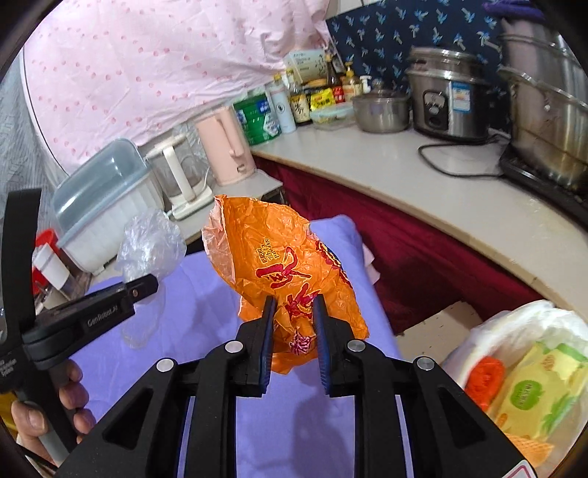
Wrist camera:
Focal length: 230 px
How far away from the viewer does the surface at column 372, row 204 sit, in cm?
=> Approximately 47.4 cm.
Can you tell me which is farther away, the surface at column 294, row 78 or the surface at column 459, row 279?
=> The surface at column 294, row 78 is farther.
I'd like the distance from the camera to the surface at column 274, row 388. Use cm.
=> Looks like 20.1 cm.
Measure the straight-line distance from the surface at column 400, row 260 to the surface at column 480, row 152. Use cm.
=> It's about 35.2 cm.
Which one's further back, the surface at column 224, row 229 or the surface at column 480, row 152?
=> I'd go with the surface at column 480, row 152.
